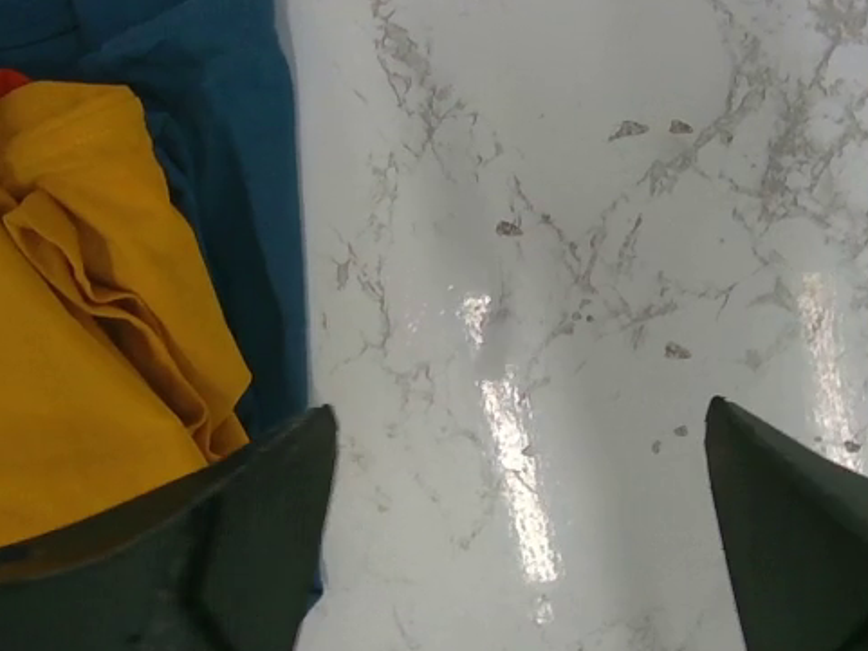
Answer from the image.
Is the dark blue t-shirt at (212, 96) close enough for the gripper's fingertips, given they can travel 400 millimeters at most?

Yep

Imagine someone sliding the orange t-shirt at (65, 348) over to the dark blue t-shirt at (212, 96). Right or left, in the image?

right

Toward the dark blue t-shirt at (212, 96), does the orange t-shirt at (65, 348) need to move up or down in the image?

up

